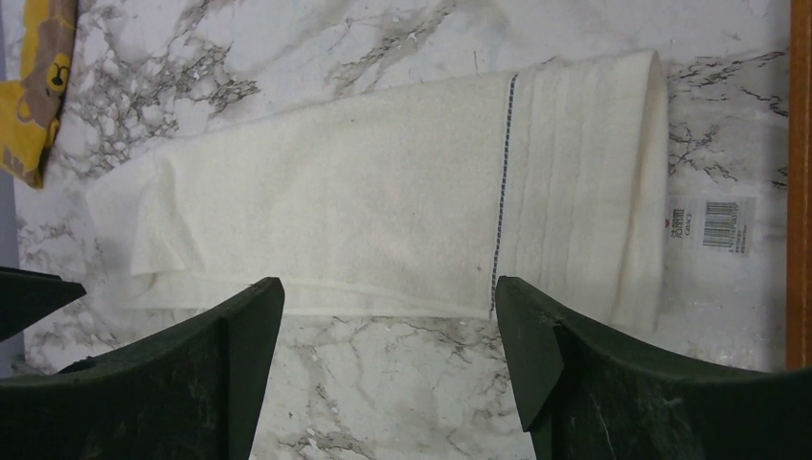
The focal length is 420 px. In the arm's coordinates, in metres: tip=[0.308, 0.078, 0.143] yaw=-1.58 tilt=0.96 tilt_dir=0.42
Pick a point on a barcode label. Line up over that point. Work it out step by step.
Barcode label: pixel (709, 224)
Spot straight below the gripper: (497, 256)
Offset right in the image: about 0.108 m
Offset up in the image: about 0.020 m
Image right, in the arm's axes = (cos(yaw), sin(yaw)) = (cos(-1.58), sin(-1.58)) = (-0.009, -1.000)
Image up, in the arm's axes = (-sin(yaw), cos(yaw)) = (1.000, -0.009)
Move = offset right * image right + offset up * image up = 0.108 * (-0.009, -1.000) + 0.020 * (1.000, -0.009) = (0.019, -0.108) m
Target = tip + move = (0.308, 0.078) + (0.019, -0.108) = (0.327, -0.030) m
Distance to move = sqrt(0.019^2 + (-0.108)^2) = 0.110 m
Lined up before the move (within 0.02 m)? 0.110 >= 0.02, so no
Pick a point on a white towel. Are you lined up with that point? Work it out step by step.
White towel: pixel (393, 195)
Spot straight below the gripper: (497, 256)
Offset right in the image: about -0.074 m
Offset up in the image: about 0.039 m
Image right, in the arm's axes = (cos(yaw), sin(yaw)) = (cos(-1.58), sin(-1.58)) = (-0.009, -1.000)
Image up, in the arm's axes = (-sin(yaw), cos(yaw)) = (1.000, -0.009)
Move = offset right * image right + offset up * image up = -0.074 * (-0.009, -1.000) + 0.039 * (1.000, -0.009) = (0.040, 0.074) m
Target = tip + move = (0.308, 0.078) + (0.040, 0.074) = (0.348, 0.152) m
Distance to move = sqrt(0.040^2 + 0.074^2) = 0.084 m
Lined up (within 0.02 m)? 0.084 >= 0.02, so no
